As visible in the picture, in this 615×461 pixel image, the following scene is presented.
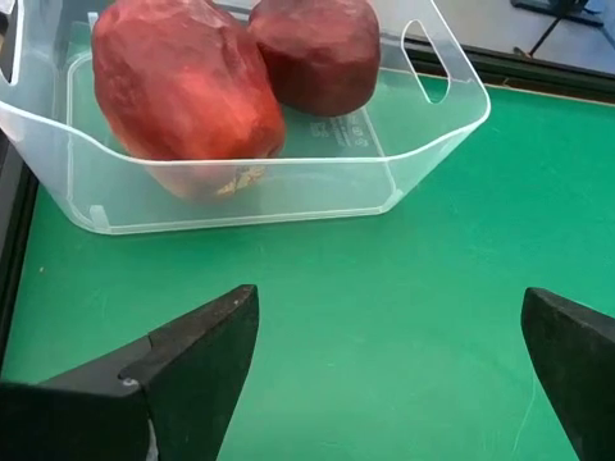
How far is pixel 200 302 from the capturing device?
191mm

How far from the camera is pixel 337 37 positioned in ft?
0.717

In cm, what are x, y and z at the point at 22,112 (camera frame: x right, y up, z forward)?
(-8.3, 3.5, 12.8)

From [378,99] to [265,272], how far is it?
0.146 m

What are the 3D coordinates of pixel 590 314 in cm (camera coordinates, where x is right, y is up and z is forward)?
(5.7, -1.7, 7.9)

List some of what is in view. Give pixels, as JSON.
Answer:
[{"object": "clear basket", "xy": [440, 141]}]

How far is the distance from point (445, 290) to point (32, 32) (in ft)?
0.824

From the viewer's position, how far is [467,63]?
0.201 metres

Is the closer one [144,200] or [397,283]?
[144,200]

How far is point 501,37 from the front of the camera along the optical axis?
97.52 inches

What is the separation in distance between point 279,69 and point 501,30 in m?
2.877

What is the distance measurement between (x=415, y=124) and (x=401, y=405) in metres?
0.155

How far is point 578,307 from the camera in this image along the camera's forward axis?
0.082 metres

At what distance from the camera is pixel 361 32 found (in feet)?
0.737

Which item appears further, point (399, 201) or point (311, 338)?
point (399, 201)

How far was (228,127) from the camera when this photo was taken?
167mm

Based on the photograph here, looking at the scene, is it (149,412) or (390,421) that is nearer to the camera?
(149,412)

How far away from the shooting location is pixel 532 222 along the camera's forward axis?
27.5 cm
